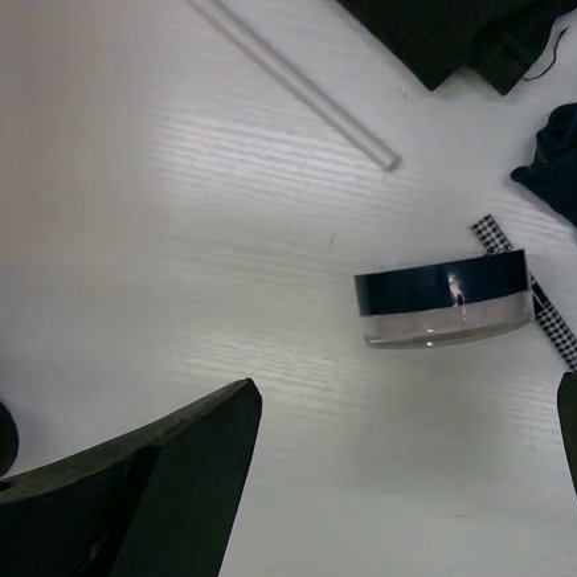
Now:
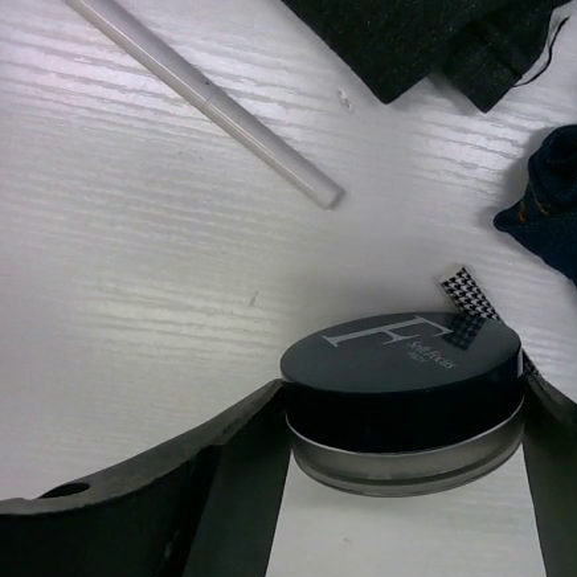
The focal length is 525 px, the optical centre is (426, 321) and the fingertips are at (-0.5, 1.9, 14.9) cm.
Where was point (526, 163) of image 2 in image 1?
[535, 134]
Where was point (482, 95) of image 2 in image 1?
[500, 81]
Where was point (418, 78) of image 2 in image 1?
[453, 70]
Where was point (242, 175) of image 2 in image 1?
[325, 144]
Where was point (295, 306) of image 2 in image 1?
[362, 248]
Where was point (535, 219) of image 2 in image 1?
[537, 165]
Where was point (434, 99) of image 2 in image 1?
[468, 91]
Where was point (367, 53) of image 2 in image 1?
[415, 51]
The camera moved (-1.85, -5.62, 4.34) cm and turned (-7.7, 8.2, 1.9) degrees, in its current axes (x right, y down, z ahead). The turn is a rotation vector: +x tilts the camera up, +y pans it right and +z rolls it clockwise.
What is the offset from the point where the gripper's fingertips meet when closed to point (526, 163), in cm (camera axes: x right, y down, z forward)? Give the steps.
Same point in image 1: (535, 134)
Lens distortion: small
Without the rotation = (535, 134) rotated by (7.7, -8.2, -1.9) degrees = (455, 52)
Disparity in y = 52 − 163 = -111 px
Pixels from centre = 52 − 321 = -269 px
Depth = (focal length × move down − pixels from centre × move ahead) / disparity = (525 × (-5.62) − (-269) × 4.34) / (-111) = (-2950.5 − (-1167.46)) / (-111) = -1783.04 / (-111) = 16.1 cm
Right of the camera = (x − centre x) × depth / focal length = (526 − 426) × 16.1 / 525 = 3.1 cm
Down from the camera = (y − centre y) × depth / focal length = (163 − 321) × 16.1 / 525 = -4.8 cm
From the fingertips = (right, down, depth) − fingertips = (3.1, -4.8, 16.1) − (-0.5, 1.9, 14.9) = (3.6, -6.7, 1.2) cm
Is that point where the fingertips would close? no
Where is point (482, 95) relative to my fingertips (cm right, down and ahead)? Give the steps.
Same point in image 1: (500, 81)
Lens distortion: small
Without the rotation = (500, 81) rotated by (7.7, -8.2, -1.9) degrees = (417, -9)
Disparity in y = -9 − 95 = -104 px
Pixels from centre = -9 − 321 = -330 px
Depth = (focal length × move down − pixels from centre × move ahead) / disparity = (525 × (-5.62) − (-330) × 4.34) / (-104) = (-2950.5 − (-1432.2)) / (-104) = -1518.3 / (-104) = 14.6 cm
Right of the camera = (x − centre x) × depth / focal length = (482 − 426) × 14.6 / 525 = 1.6 cm
Down from the camera = (y − centre y) × depth / focal length = (95 − 321) × 14.6 / 525 = -6.3 cm
From the fingertips = (right, down, depth) − fingertips = (1.6, -6.3, 14.6) − (-0.5, 1.9, 14.9) = (2.1, -8.2, -0.3) cm
Is that point where the fingertips would close? no
